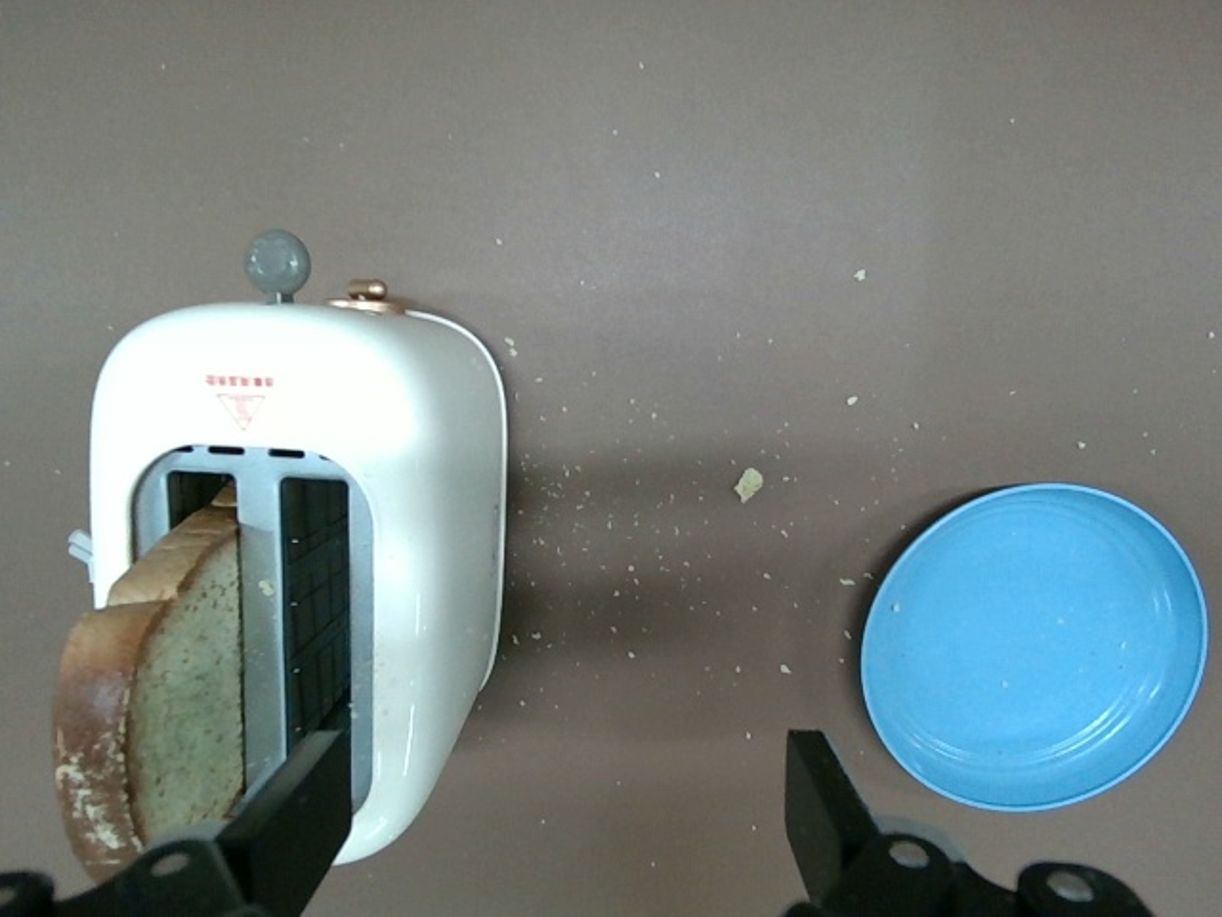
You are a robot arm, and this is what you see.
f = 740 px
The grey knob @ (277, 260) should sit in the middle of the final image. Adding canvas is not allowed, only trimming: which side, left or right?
Right
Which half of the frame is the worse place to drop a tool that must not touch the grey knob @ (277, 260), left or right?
Left
